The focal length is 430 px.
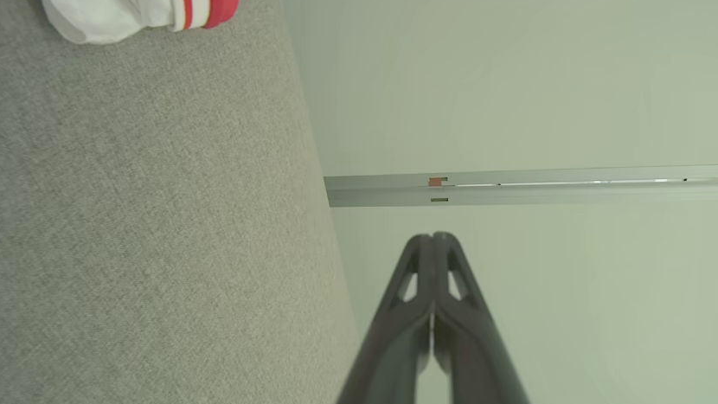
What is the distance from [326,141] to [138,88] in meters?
0.603

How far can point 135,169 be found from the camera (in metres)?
0.205

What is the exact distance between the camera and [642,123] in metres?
0.649

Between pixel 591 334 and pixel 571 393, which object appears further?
pixel 571 393

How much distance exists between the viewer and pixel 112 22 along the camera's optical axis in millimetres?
186

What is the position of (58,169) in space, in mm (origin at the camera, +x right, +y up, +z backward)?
(-111, 12, -171)

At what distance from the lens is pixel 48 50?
0.548 ft

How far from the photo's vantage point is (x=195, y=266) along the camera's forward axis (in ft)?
0.798

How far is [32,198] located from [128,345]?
7.7cm

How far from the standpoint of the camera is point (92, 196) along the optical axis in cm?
18.5

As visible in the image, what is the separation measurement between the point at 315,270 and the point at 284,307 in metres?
0.081

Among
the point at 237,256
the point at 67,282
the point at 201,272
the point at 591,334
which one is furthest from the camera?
the point at 591,334

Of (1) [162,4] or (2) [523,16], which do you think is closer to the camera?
(1) [162,4]

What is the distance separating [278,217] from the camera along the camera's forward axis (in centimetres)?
34.8

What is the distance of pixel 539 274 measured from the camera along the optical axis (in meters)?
0.852

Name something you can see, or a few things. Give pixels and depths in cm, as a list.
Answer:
- wall [599,55]: 62.2 cm

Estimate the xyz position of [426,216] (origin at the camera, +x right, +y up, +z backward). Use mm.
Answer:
(138, -30, -850)

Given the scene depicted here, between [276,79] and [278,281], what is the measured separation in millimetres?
162
